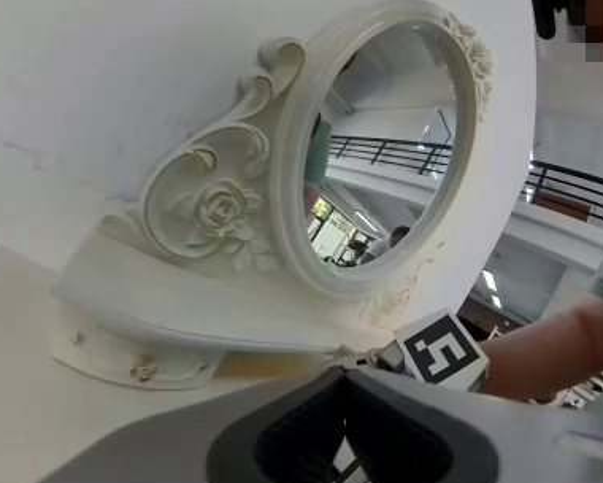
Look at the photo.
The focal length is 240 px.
The spot at <234, 116> to the spot at <192, 104>, how far? Use mm. Tell me briefly.
About 50 millimeters, straight-line.
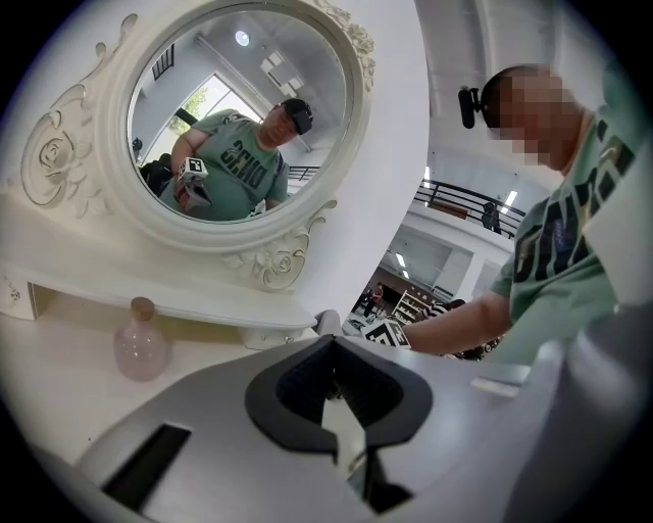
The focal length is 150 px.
The spot at <385, 329> to the spot at <331, 217>, how far? Use mm. Tell me briefly.
About 336 millimeters, straight-line.
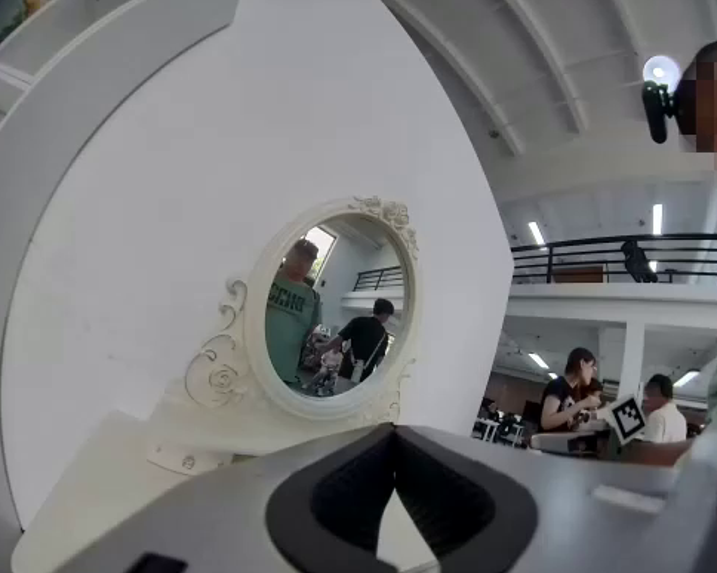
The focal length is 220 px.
The spot at <470, 310> to the spot at <282, 163>, how far? Use mm. Tell me briefly.
About 963 millimeters, straight-line.
